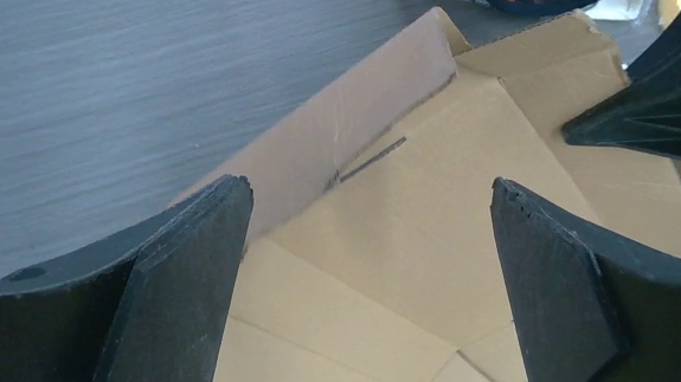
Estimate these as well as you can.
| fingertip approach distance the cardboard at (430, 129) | 7.9 cm |
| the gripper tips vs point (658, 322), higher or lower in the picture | higher |
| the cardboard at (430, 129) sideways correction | right by 3.1 cm |
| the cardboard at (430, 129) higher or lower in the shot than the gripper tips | higher |
